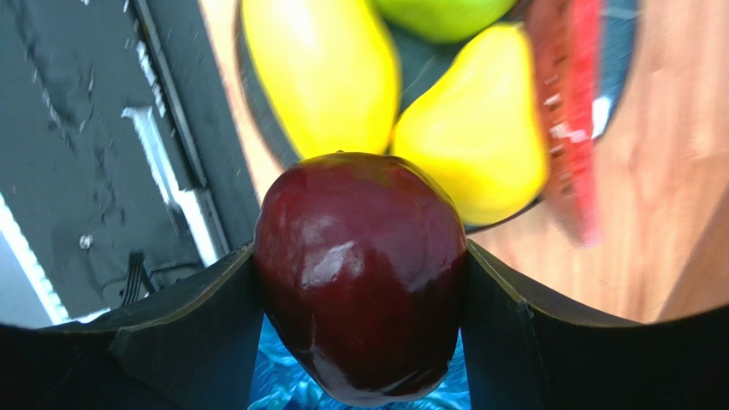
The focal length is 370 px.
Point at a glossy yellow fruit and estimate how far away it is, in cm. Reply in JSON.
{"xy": [320, 42], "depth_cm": 15.8}
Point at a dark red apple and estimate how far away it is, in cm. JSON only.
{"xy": [360, 243], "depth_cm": 10.2}
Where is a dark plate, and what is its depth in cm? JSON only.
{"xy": [426, 57], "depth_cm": 21.1}
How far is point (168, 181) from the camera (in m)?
0.234
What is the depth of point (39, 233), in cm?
23.8
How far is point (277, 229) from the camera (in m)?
0.111
